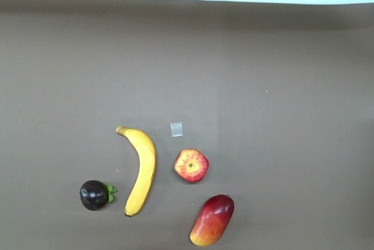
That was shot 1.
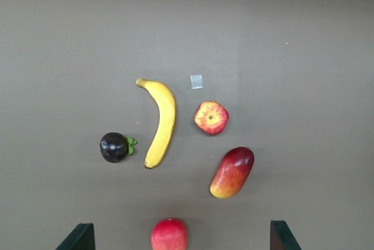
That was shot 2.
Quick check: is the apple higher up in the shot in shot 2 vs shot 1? yes
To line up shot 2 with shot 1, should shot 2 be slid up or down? down
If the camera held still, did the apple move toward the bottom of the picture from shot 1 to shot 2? no
